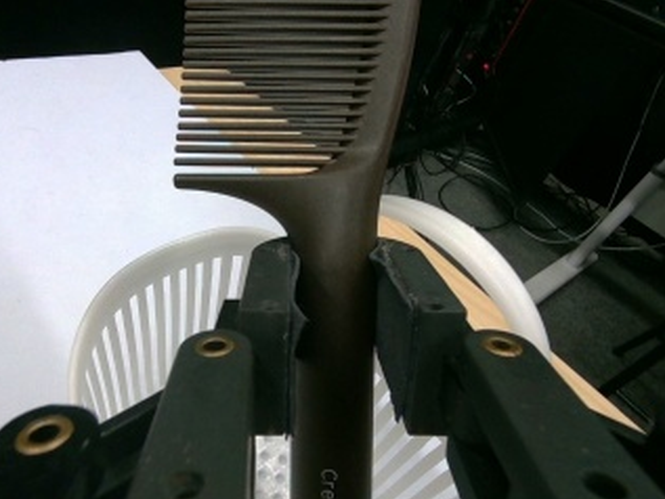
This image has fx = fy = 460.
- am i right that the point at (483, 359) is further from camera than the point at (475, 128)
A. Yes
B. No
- B. No
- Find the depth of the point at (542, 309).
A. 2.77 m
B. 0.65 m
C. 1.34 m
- C. 1.34 m
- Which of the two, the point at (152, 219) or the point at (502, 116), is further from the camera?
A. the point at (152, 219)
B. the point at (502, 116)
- B. the point at (502, 116)
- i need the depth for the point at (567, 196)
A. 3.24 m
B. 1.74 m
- B. 1.74 m
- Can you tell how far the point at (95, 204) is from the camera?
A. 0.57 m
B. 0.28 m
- B. 0.28 m
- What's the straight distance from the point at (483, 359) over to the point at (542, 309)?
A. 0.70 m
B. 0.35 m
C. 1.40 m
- C. 1.40 m
